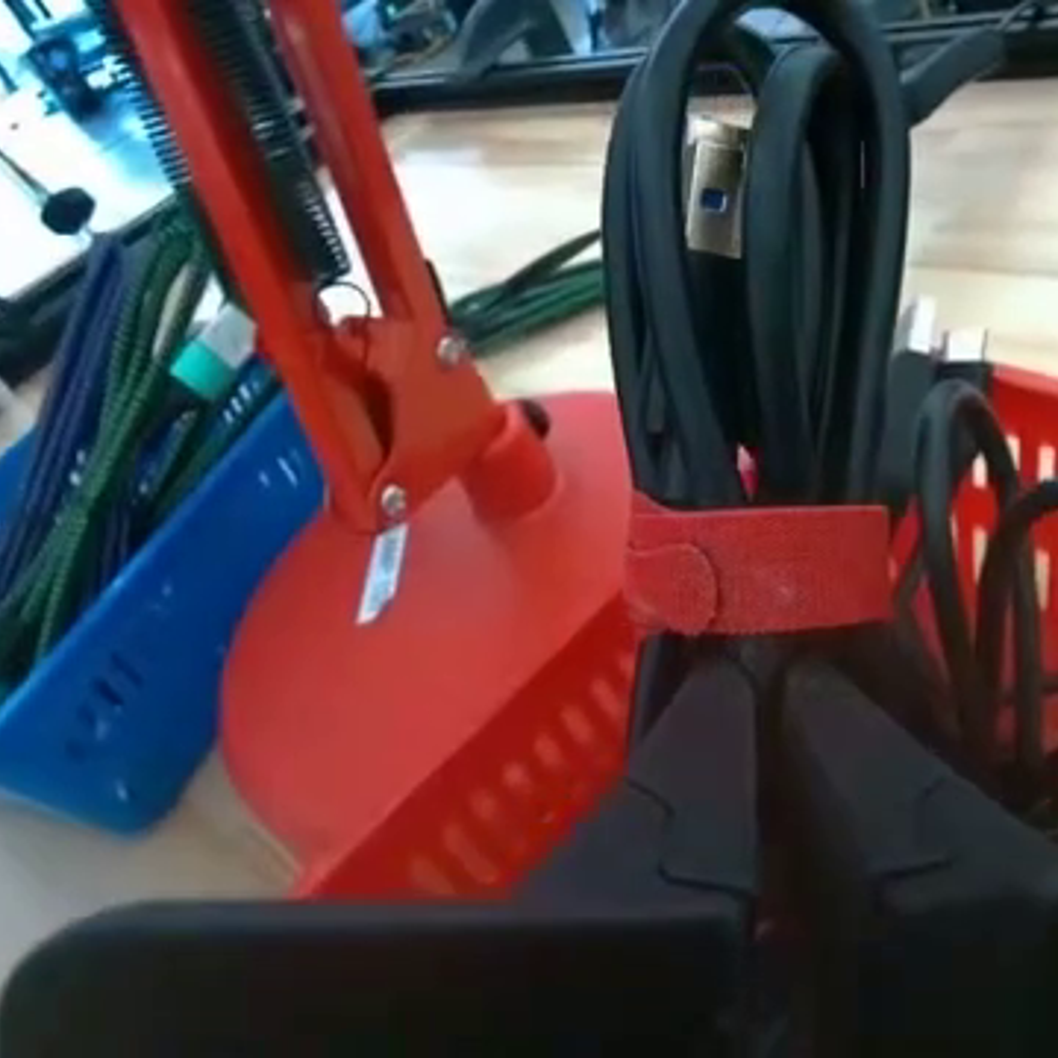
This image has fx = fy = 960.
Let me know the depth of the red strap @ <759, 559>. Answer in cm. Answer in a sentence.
Relative to the camera, the red strap @ <759, 559> sits at a depth of 10.2 centimetres.

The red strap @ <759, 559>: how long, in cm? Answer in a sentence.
A ruler laid along the red strap @ <759, 559> would read about 3.0 centimetres.

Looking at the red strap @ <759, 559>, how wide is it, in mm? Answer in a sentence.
The span of the red strap @ <759, 559> from edge to edge is 13 millimetres.

